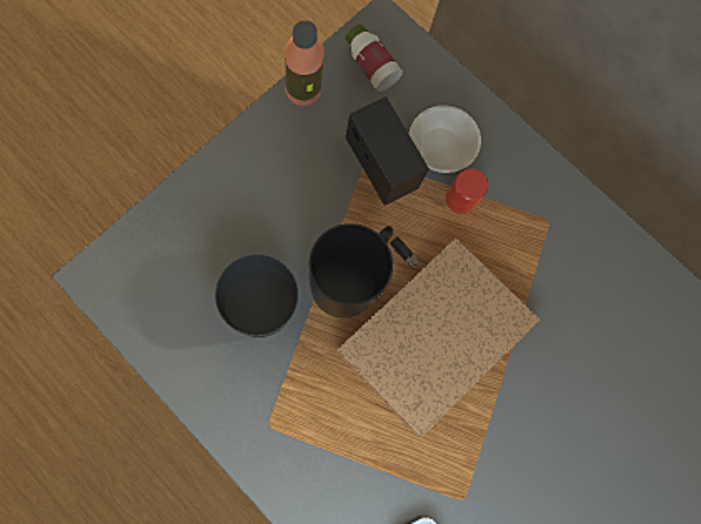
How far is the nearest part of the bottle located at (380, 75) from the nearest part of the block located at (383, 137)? 3.9cm
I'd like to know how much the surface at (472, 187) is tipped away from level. 0°
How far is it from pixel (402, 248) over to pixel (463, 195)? 10.2cm
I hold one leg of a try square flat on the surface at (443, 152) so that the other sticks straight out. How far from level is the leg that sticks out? 90°
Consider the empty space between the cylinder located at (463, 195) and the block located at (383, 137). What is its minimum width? 3.7cm
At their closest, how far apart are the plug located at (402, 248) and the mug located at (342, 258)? 2.6cm
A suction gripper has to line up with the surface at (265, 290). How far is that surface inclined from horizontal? 0°
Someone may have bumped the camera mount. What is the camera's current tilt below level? 75°
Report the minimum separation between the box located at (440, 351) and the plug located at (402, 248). 0.8cm
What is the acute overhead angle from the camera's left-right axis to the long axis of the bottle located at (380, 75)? 57°
